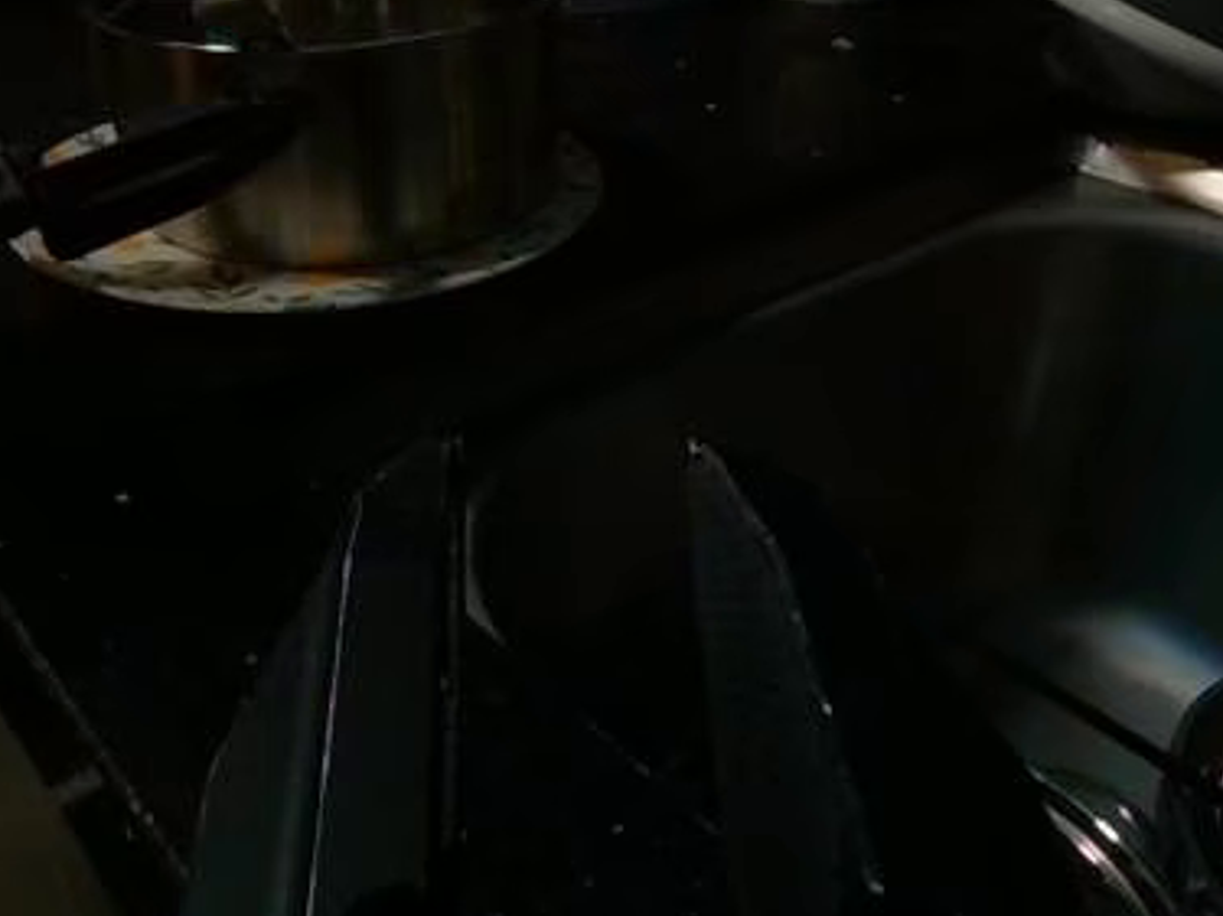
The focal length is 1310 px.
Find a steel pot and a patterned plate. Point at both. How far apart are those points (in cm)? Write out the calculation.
Steel pot: at (461, 60), depth ≈ 37.1 cm
Patterned plate: at (151, 272), depth ≈ 38.2 cm
Difference across the image ≈ 10.8 cm
Depth difference = 38.2 − 37.1 = 1.1 cm
Straight-line distance = √(difference across the image² + depth difference²) = √(10.8² + 1.1²) = 10.9 cm
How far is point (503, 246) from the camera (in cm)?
39.1
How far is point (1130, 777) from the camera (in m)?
0.459
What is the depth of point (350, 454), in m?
0.348
